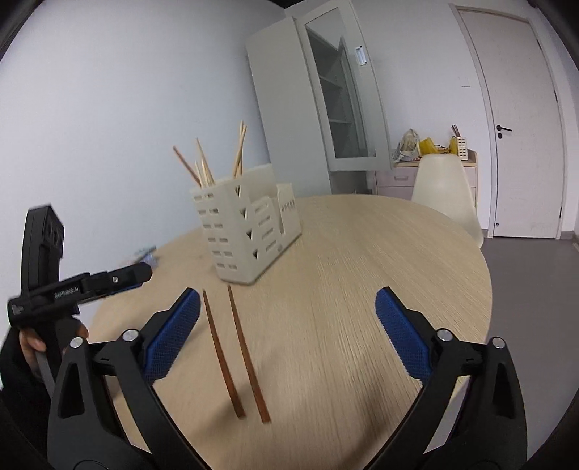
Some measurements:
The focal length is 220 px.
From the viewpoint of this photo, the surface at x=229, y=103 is 1.196m away.
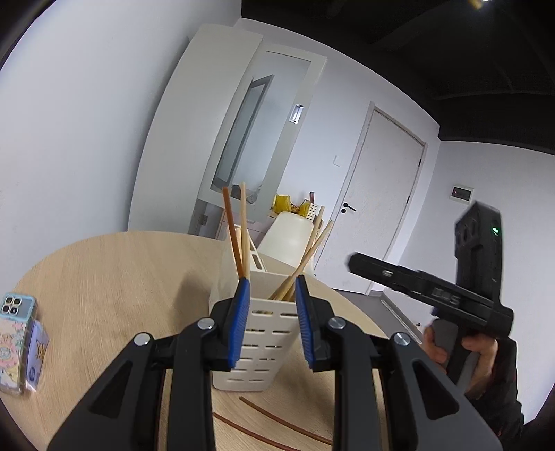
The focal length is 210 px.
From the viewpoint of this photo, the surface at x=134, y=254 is 0.445m away.
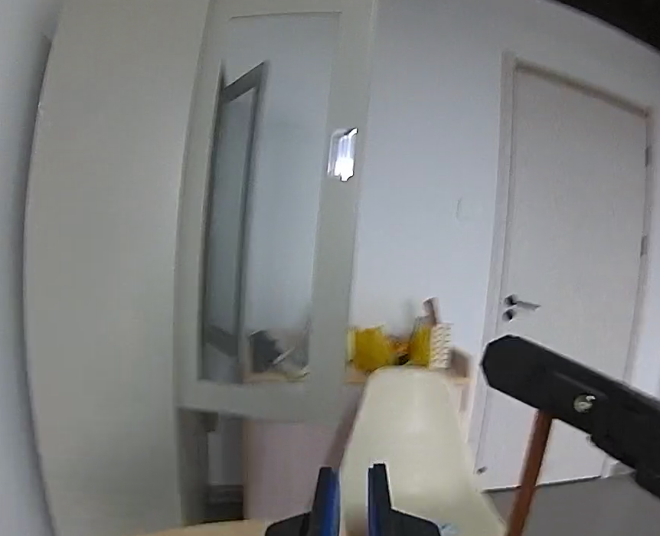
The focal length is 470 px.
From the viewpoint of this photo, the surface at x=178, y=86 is 1.026m away.
